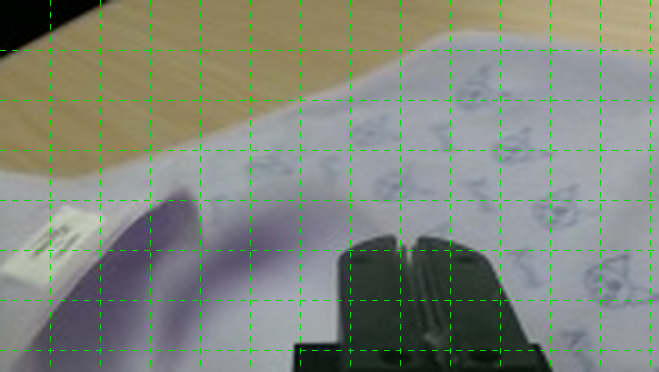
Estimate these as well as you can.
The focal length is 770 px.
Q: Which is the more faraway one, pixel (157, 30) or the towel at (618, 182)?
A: pixel (157, 30)
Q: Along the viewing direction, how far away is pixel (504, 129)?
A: 15.5 in
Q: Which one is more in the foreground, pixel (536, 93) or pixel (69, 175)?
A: pixel (536, 93)
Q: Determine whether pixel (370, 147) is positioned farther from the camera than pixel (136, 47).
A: no
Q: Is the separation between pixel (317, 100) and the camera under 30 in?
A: yes
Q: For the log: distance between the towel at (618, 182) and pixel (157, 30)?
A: 15.6 in
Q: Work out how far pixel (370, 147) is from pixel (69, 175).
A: 7.5 in
